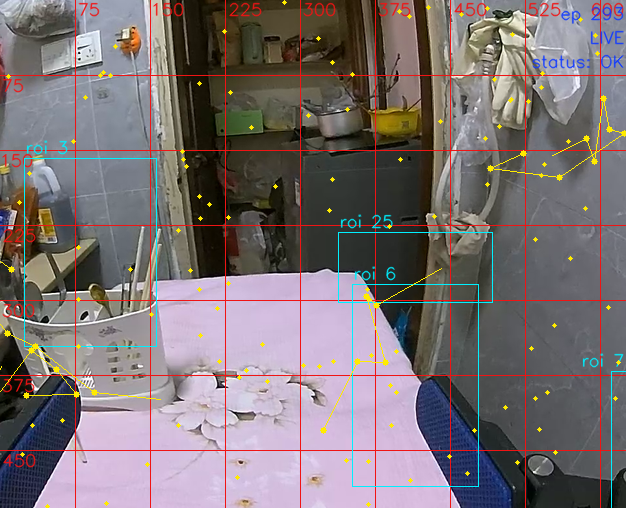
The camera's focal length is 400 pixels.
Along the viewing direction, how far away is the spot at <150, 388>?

Approximately 405mm.

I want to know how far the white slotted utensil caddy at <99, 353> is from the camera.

About 365mm.

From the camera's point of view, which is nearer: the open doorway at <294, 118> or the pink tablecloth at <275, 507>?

I'd say the pink tablecloth.

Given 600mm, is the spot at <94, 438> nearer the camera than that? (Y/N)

Y

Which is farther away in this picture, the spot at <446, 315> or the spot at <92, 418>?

That's the spot at <446, 315>.

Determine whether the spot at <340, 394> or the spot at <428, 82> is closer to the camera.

The spot at <340, 394> is nearer the lens.

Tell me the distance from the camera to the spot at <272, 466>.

336mm, roughly.

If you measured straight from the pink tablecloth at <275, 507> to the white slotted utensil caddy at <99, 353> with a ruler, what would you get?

It's about 238mm.

